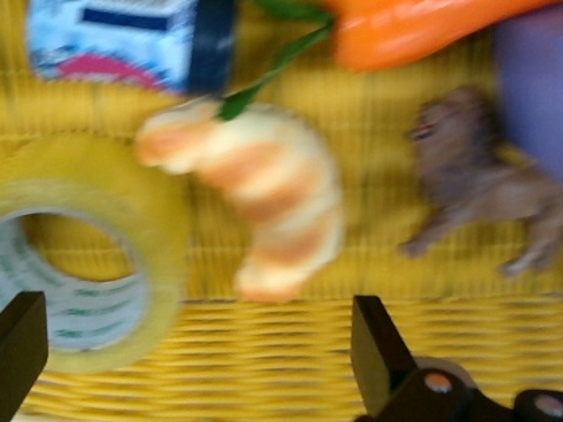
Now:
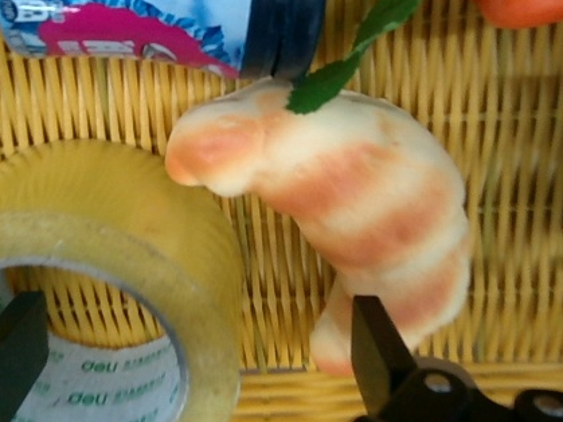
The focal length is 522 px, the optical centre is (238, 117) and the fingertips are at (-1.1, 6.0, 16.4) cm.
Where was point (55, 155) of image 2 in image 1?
[61, 142]
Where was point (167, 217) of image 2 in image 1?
[136, 185]
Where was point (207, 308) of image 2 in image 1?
[159, 245]
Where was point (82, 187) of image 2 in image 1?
[79, 164]
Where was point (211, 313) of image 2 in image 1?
[161, 249]
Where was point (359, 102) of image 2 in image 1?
[264, 115]
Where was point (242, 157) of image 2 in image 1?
[185, 149]
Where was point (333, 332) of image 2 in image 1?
[250, 271]
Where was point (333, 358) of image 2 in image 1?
[248, 288]
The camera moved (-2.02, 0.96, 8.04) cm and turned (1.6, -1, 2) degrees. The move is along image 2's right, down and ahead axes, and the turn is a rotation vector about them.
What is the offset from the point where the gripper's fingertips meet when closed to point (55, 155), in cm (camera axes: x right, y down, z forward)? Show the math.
Match in image 1: (61, 142)
Lens distortion: small
With the camera's turn undone = (61, 142) rotated by (-1.6, 1, -2) degrees = (72, 162)
Shift in x = 72 - 55 = 17 px
Pixels from centre = 72 - 238 = -166 px
Depth = (focal length · move right - pixels from centre · move ahead) / shift = (522 · (-2.02) - (-166) · 8.04) / 17 = (-1054.44 - (-1334.64)) / 17 = 280.2 / 17 = 16.5 cm
Right of the camera = (x - centre x) · depth / focal length = (55 - 238) · 16.5 / 522 = -5.8 cm
Down from the camera = (y - centre y) · depth / focal length = (155 - 117) · 16.5 / 522 = 1.2 cm
From the fingertips = (right, down, depth) - fingertips = (-5.8, 1.2, 16.5) - (-1.1, 6.0, 16.4) = (-4.7, -4.8, 0.1) cm
Between the fingers? no
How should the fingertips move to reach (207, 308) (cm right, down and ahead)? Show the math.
Match in image 1: (159, 245)
Lens distortion: small
With the camera's turn undone = (159, 245) rotated by (-1.6, 1, -2) degrees = (173, 263)
Shift in y = 263 - 308 = -45 px
Pixels from centre = 263 - 117 = 146 px
Depth = (focal length · move down - pixels from centre · move ahead) / shift = (522 · 0.96 - 146 · 8.04) / (-45) = (501.12 - 1173.84) / (-45) = -672.72 / (-45) = 14.9 cm
Right of the camera = (x - centre x) · depth / focal length = (207 - 238) · 14.9 / 522 = -0.9 cm
Down from the camera = (y - centre y) · depth / focal length = (308 - 117) · 14.9 / 522 = 5.5 cm
From the fingertips = (right, down, depth) - fingertips = (-0.9, 5.5, 14.9) - (-1.1, 6.0, 16.4) = (0.2, -0.5, -1.5) cm
Between the fingers? yes
